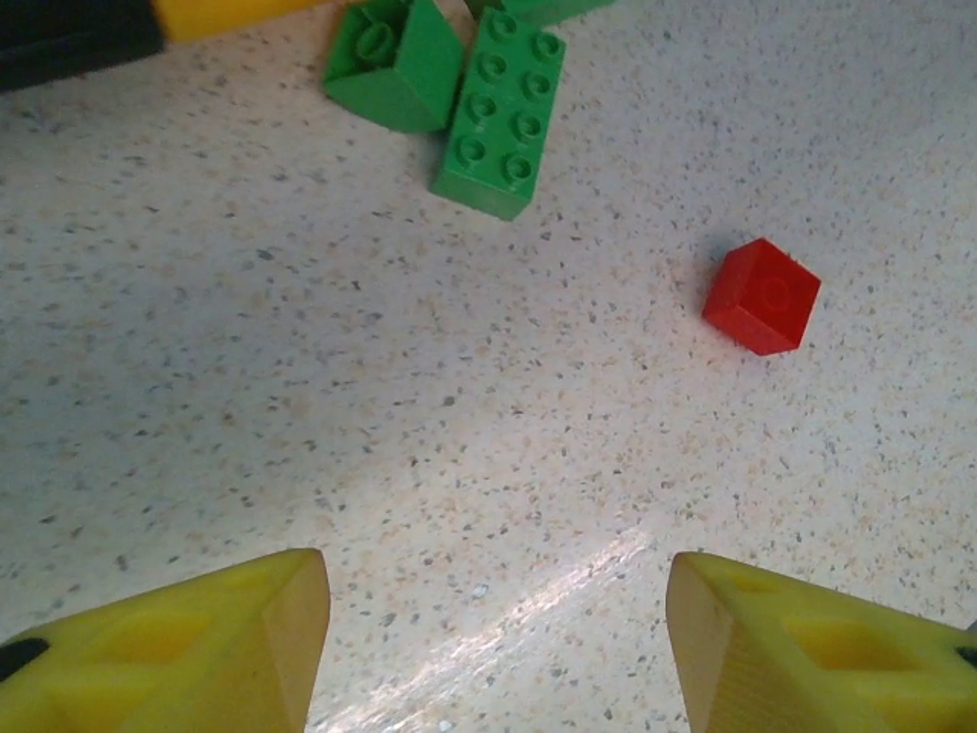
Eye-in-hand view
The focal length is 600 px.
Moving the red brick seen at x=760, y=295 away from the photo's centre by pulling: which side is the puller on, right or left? Right
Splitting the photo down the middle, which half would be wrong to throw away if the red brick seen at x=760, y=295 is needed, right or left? Right
